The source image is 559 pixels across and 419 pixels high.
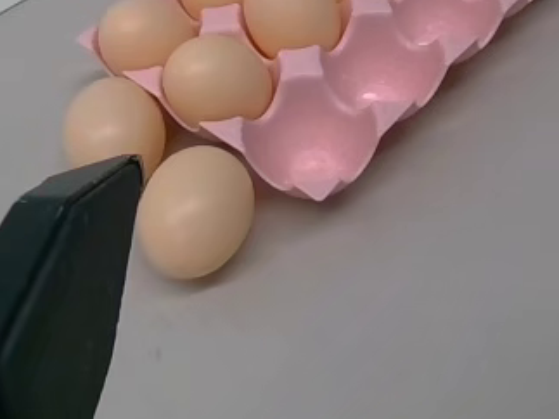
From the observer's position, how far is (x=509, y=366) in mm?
212

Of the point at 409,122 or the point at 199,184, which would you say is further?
the point at 409,122

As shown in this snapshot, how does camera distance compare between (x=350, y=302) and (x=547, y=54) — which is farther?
(x=547, y=54)

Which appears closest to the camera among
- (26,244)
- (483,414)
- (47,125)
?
(26,244)

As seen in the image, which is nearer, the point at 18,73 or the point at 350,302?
the point at 350,302

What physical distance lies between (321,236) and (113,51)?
0.361 feet

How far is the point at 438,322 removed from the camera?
223 millimetres

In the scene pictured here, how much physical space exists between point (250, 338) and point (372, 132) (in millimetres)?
83

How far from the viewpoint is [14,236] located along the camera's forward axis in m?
0.073

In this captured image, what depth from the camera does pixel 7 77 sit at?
0.308m

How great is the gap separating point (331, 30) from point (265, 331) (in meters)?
0.124

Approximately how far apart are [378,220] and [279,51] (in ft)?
0.254

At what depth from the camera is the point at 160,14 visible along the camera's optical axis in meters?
0.272

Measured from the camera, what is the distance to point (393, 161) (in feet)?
0.884

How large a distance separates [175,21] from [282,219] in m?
0.094

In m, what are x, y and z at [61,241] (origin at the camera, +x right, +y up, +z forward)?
(-0.023, -0.003, 0.072)

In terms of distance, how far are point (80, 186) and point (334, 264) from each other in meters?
0.164

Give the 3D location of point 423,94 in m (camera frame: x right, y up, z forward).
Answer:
(0.056, 0.045, 0.262)

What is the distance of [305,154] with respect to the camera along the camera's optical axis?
10.20 inches

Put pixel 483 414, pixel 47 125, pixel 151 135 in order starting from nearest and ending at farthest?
pixel 483 414 < pixel 151 135 < pixel 47 125

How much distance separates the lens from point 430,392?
0.685 ft

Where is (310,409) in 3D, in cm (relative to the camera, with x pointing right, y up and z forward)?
(0.9, -5.9, 20.8)

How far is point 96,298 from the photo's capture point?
83 millimetres
